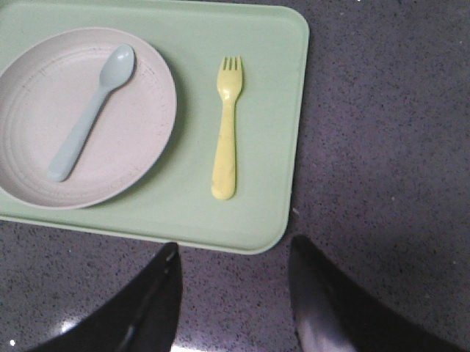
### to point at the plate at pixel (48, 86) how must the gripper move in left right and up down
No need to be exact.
Lining the jaws up with the plate at pixel (48, 86) requires a translation of 20 cm to the left and 2 cm up.

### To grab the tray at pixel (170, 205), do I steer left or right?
To center on the tray at pixel (170, 205), the arm must translate left.

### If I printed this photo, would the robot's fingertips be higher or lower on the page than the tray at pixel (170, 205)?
The robot's fingertips are lower in the photo.

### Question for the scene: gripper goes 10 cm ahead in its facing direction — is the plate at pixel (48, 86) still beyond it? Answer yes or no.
Yes

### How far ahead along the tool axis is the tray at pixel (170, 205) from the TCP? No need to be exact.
The forward offset of the tray at pixel (170, 205) from the gripper's fingertips along the tool axis is 21 cm.

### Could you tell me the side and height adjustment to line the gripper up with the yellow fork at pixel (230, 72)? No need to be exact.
The planar move that aligns the end effector with the yellow fork is 1 cm to the left and 3 cm up.

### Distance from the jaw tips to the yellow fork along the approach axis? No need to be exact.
Projected onto the approach axis, the distance from the fingertips to the yellow fork comes to 29 cm.

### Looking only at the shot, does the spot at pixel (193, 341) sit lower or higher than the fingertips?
The spot at pixel (193, 341) is lower in the shot.

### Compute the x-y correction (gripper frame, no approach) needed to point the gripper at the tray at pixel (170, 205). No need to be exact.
In the gripper frame, pointing the fingers straight at the tray at pixel (170, 205) calls for a shift of 6 cm to the left and 8 cm down.

